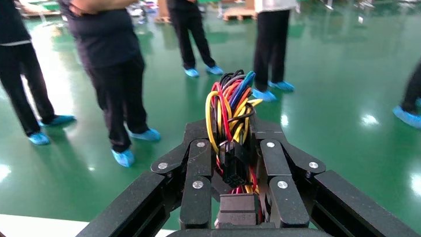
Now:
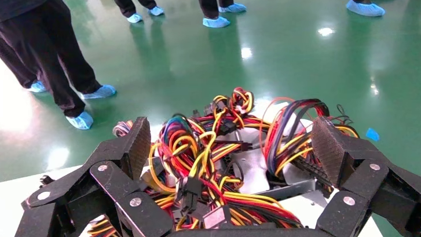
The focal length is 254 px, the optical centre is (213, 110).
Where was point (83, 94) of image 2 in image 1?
[132, 133]
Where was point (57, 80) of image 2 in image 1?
[117, 119]
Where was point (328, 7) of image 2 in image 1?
[374, 107]
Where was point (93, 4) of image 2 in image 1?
[159, 50]
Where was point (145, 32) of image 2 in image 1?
[198, 87]
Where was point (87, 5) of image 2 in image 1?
[154, 50]
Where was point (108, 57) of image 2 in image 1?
[160, 103]
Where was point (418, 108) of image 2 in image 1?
out of view
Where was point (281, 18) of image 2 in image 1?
[325, 107]
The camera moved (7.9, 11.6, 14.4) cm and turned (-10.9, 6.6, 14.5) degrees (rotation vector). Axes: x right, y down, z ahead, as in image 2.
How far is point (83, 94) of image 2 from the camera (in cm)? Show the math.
In image 1: (132, 133)
Lens distortion: small
With the camera's turn undone = (132, 133) rotated by (10.9, -6.6, -14.5) degrees = (102, 109)
Disparity in x = 102 − 83 = 19 px
Pixels from centre = 102 − 213 = -111 px
Depth = (focal length × move right − pixels from centre × move ahead) / disparity = (254 × 7.9 − (-111) × 14.4) / 19 = (2006.6 − (-1598.4)) / 19 = 3605 / 19 = 189.7 cm
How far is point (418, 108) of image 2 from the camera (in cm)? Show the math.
In image 1: out of view, so can't triangulate
Estimated depth ≈ 134.6 cm
